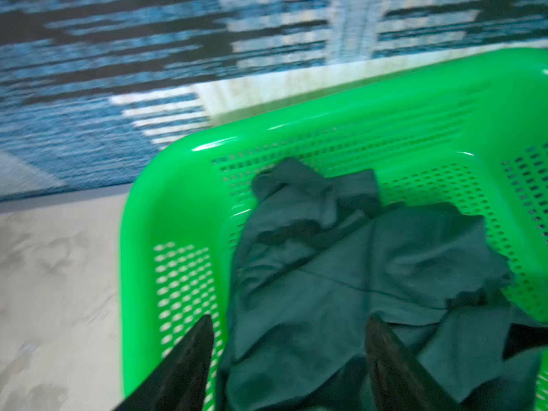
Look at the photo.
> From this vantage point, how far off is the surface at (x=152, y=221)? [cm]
roughly 17.5cm
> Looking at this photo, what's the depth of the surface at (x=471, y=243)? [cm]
roughly 18.3cm
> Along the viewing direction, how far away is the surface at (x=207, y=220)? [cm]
roughly 22.4cm
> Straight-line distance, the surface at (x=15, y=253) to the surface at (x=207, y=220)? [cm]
roughly 23.5cm
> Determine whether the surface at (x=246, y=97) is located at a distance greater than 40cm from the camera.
no
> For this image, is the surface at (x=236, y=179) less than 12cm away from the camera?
no
